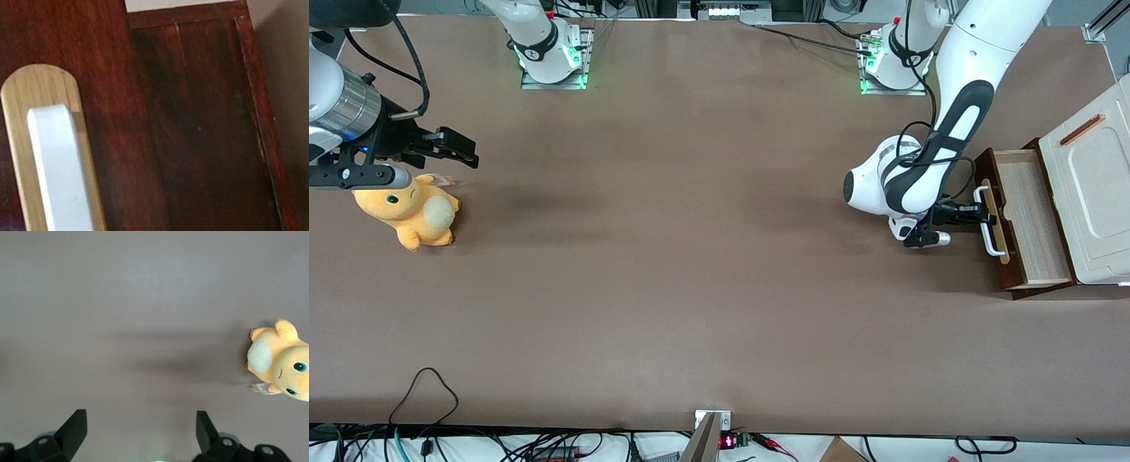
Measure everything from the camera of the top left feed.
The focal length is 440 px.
Query: Which sits further from the lens, the white bar handle at (73, 226) or the spot at pixel (164, 25)?
Result: The spot at pixel (164, 25)
Query: is the pale wood strip at (23, 181) further away than 7cm from cam
Reply YES or NO.
Result: YES
Query: Which one is more distant from the lens: the spot at pixel (52, 29) or the spot at pixel (269, 163)?
Result: The spot at pixel (269, 163)
Query: The spot at pixel (67, 111) further away than the spot at pixel (270, 194)? Reply YES or NO.
Result: NO
Query: Please report the distance between the lens and the spot at pixel (285, 34).
Result: Around 26.4cm
